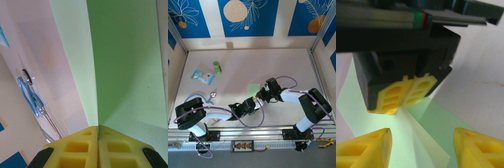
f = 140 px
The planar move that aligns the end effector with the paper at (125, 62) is 0.017 m to the right and 0.044 m up.
